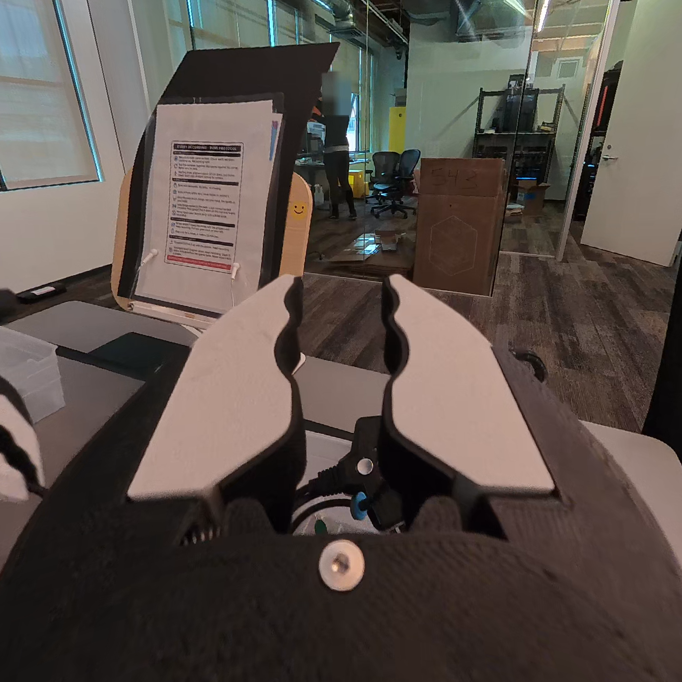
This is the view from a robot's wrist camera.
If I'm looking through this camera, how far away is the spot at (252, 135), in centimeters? 47.9 cm
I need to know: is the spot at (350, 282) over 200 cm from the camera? Yep
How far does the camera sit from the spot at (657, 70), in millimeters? 3000 mm
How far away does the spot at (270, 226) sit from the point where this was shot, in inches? 19.4 in
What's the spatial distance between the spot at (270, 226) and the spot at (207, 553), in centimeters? 48.1 cm
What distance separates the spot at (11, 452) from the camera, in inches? 13.5 in
